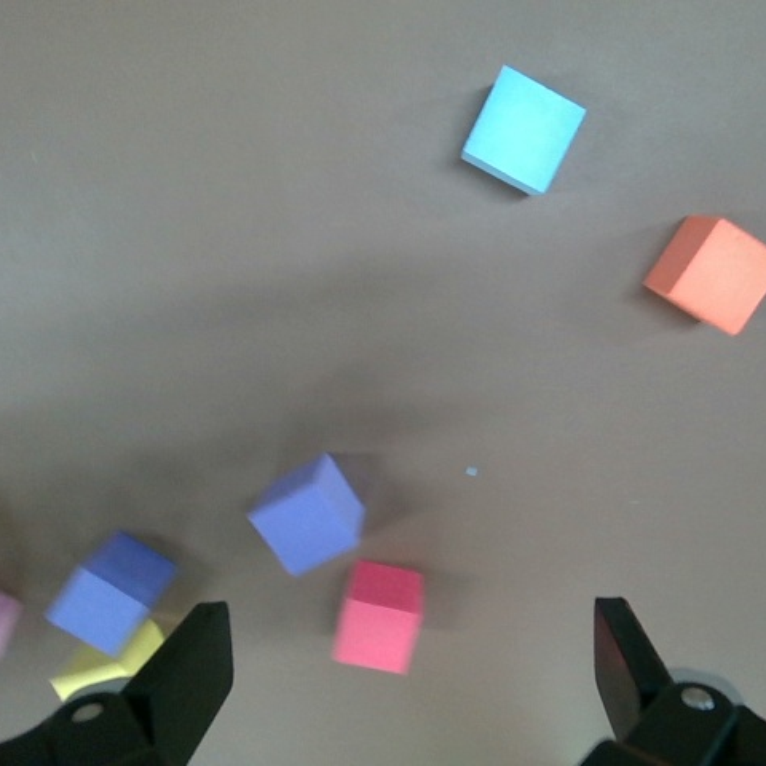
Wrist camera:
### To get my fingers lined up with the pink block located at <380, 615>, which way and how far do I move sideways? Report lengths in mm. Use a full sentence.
The sideways correction needed to align the end effector with the pink block located at <380, 615> is 46 millimeters to the left.

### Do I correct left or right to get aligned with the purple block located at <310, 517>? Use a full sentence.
From the hand's current position, the purple block located at <310, 517> is to the left.

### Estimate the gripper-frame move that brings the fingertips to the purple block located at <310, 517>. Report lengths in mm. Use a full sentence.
The TCP reaches the purple block located at <310, 517> after a tool-frame translation of 96 millimeters to the left, 77 millimeters down and 301 millimeters forward.

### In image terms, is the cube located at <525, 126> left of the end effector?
no

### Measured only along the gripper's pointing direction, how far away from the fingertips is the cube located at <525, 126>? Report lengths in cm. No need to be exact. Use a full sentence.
Ignoring sideways offset, the cube located at <525, 126> is ahead of the fingertips along the gripper's pointing direction by 26 centimeters.

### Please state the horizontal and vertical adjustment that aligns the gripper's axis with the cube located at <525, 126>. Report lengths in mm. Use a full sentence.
In the end effector's frame, pointing the fingers straight at the cube located at <525, 126> calls for a shift of 60 millimeters to the right and 199 millimeters up.

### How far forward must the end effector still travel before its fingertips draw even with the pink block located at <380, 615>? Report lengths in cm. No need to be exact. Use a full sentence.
To be level with the pink block located at <380, 615>, the gripper must still advance 32 centimeters.

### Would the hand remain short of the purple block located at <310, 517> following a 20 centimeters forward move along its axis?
yes

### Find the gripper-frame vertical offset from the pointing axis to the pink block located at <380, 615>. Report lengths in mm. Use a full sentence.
The up/down offset of the pink block located at <380, 615> from the tool axis, in the gripper's own frame, is 165 millimeters down.

